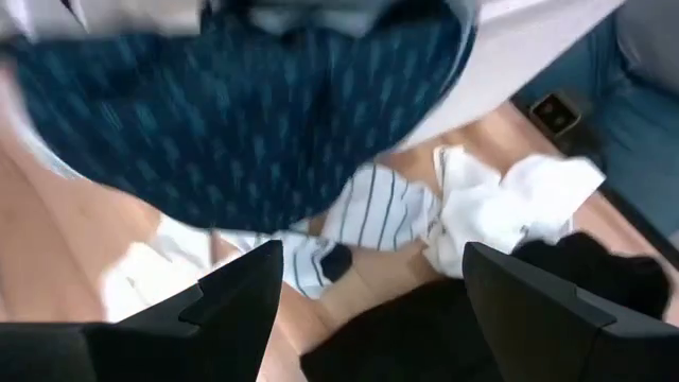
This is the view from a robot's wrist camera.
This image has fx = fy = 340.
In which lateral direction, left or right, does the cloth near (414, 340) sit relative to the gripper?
right
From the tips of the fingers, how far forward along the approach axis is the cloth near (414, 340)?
0.110 metres
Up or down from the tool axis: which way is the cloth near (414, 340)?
down
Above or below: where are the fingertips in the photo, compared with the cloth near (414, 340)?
above
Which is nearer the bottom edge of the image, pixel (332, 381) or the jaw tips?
pixel (332, 381)
